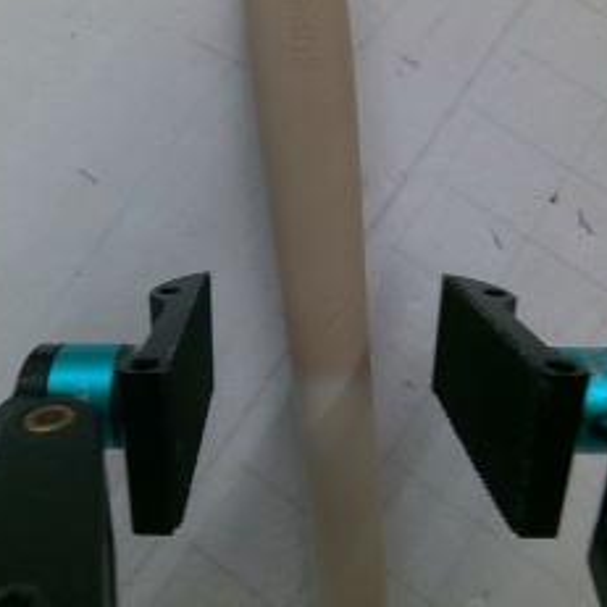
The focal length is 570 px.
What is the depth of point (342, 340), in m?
0.112
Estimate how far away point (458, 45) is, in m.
0.138
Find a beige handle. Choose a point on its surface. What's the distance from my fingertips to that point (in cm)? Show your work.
Where the fingertips would meet: pixel (322, 324), depth ≈ 11.2 cm
Beige handle: pixel (300, 32), depth ≈ 12.4 cm
Forward = object depth − fingertip depth = 12.4 − 11.2 = 1.2 cm
Right of the fingertips ≈ -0.3 cm
Down from the fingertips ≈ -6.3 cm
Distance = √(forward² + right² + down²) = √(1.2² + (-0.3)² + (-6.3)²) = 6.4 cm
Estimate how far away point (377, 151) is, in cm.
13.4
